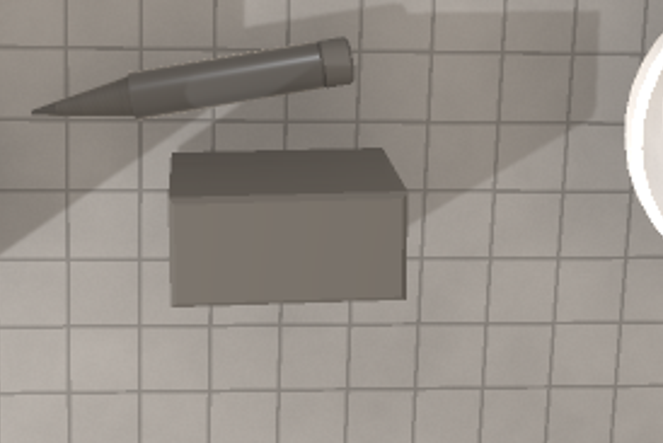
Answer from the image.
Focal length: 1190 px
- the block at 286,228 z distance from camera: 31 cm
- the marker sideways correction: Left: 2 cm
- the marker camera distance: 33 cm
- range to the spot at 567,110 from gripper tips: 25 cm
- tool tip to the spot at 76,284 along axis: 19 cm
- TCP lateral offset to the spot at 76,284: Left: 6 cm
